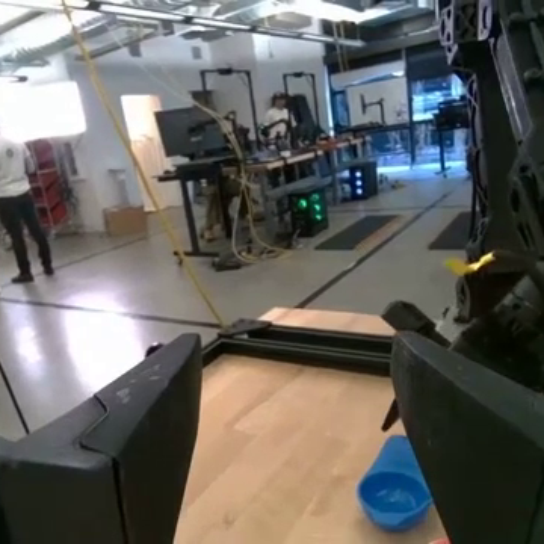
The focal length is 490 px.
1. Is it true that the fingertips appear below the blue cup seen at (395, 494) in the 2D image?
No.
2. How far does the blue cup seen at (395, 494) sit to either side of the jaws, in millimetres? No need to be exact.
Probably 103 mm right.
